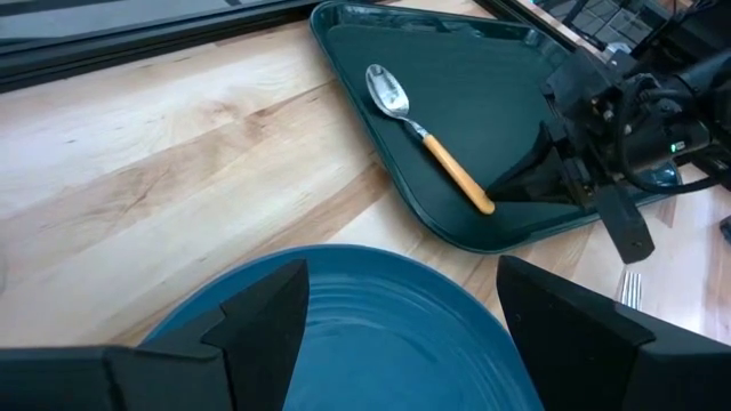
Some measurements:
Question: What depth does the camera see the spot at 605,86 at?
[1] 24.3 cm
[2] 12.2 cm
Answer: 1

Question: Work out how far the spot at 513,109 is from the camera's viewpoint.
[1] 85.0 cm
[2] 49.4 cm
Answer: 2

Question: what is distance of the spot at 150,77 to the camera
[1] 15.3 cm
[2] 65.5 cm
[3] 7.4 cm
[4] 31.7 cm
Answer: 4

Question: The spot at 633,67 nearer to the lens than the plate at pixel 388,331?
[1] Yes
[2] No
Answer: 2

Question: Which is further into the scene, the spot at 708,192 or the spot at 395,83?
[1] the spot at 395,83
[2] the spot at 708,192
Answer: 2

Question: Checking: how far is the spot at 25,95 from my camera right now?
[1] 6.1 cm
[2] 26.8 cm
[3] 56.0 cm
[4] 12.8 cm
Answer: 2

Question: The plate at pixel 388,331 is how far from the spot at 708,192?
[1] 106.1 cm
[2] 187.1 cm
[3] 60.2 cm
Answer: 3

